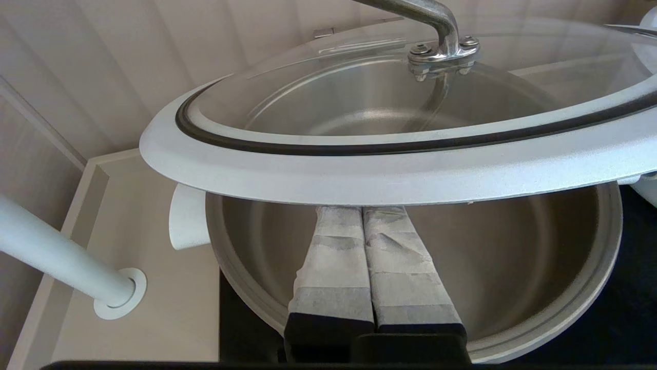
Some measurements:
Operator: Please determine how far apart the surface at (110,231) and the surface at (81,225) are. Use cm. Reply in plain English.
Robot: From the surface at (110,231) to the surface at (81,225) it is 3.2 cm.
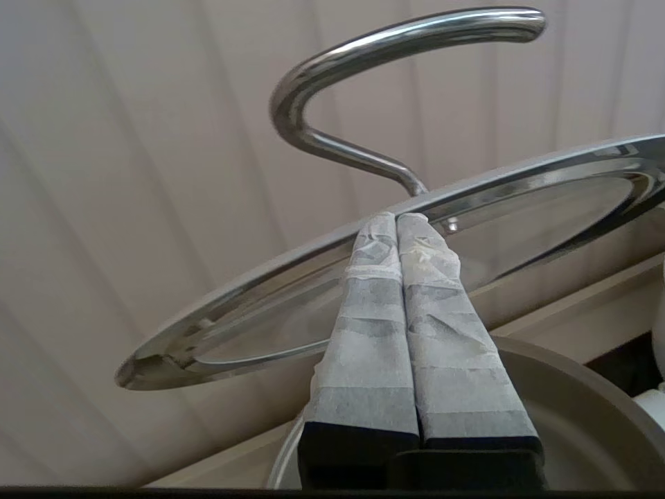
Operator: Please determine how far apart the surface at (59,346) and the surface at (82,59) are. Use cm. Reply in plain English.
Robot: From the surface at (59,346) to the surface at (82,59) it is 24.0 cm.
